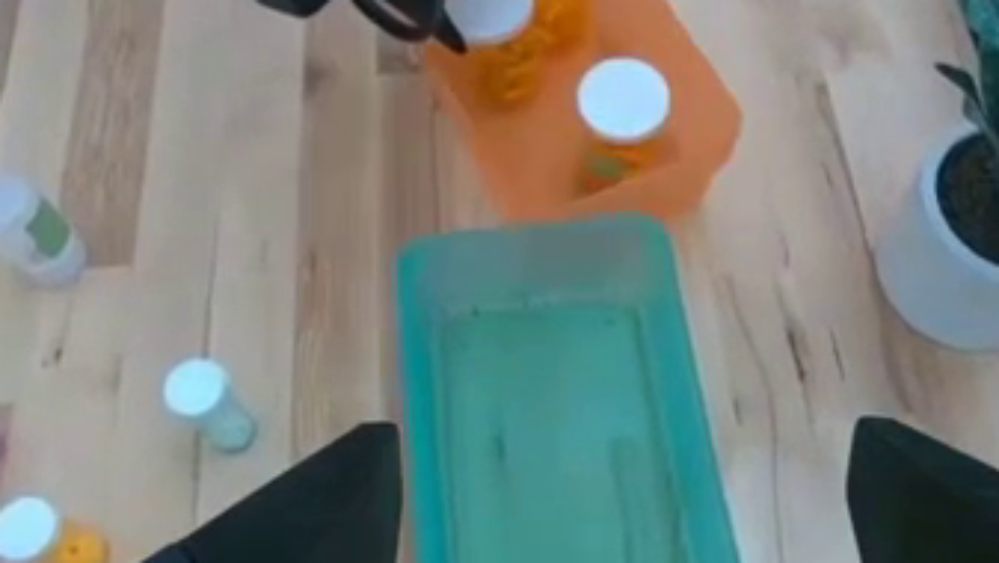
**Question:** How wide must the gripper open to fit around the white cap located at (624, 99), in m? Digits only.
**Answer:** 0.044

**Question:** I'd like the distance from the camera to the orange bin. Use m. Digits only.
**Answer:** 0.543

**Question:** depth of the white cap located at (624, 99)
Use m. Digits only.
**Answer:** 0.474

